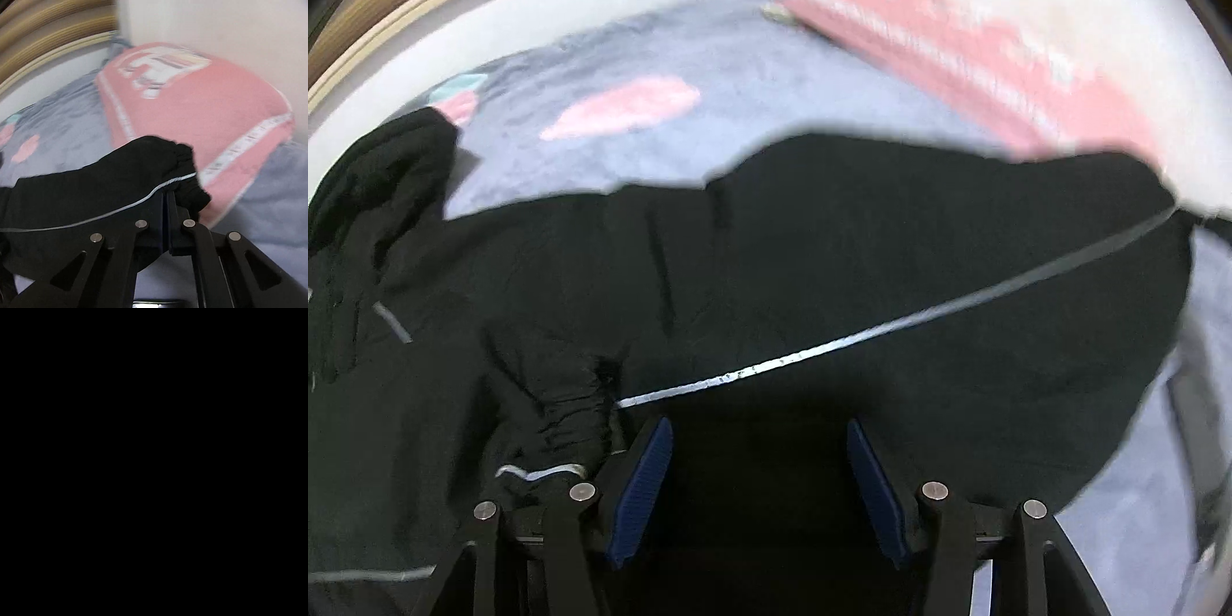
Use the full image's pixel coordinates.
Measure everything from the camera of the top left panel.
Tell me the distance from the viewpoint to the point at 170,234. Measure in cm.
about 6.6 centimetres
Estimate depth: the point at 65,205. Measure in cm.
about 18.6 centimetres
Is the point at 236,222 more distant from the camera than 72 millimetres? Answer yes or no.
yes
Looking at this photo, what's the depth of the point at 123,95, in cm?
about 28.7 centimetres
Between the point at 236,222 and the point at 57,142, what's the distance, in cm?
about 40.7 centimetres
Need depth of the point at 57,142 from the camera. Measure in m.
about 0.312 metres
